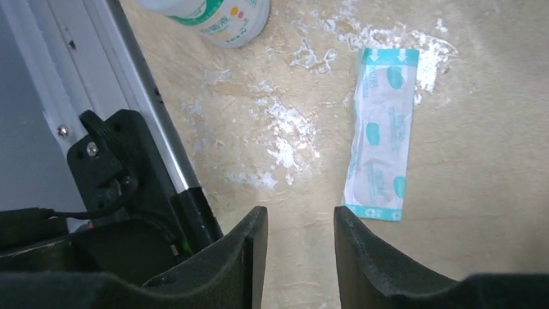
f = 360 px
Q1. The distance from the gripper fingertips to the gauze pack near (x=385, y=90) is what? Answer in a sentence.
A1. The Euclidean distance from the gripper fingertips to the gauze pack near (x=385, y=90) is 80 mm.

